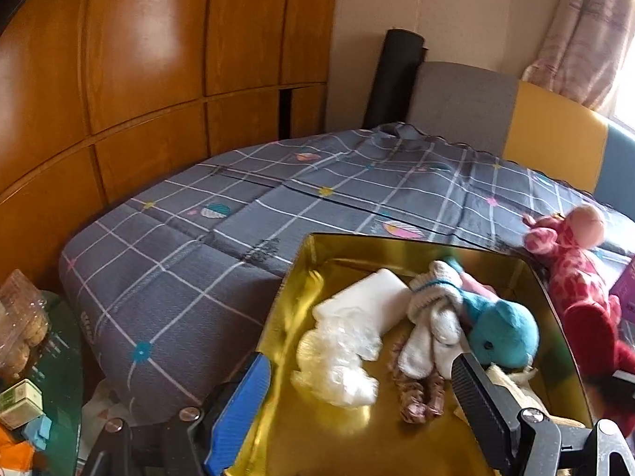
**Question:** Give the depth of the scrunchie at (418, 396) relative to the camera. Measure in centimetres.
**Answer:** 22.1 centimetres

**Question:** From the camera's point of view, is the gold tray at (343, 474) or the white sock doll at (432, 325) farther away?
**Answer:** the white sock doll

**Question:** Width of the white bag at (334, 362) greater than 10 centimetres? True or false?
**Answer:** false

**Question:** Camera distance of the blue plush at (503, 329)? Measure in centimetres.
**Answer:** 22.1 centimetres

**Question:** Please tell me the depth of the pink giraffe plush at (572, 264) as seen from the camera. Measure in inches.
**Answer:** 11.8 inches

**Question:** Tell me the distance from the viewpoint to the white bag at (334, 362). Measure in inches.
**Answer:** 8.3 inches

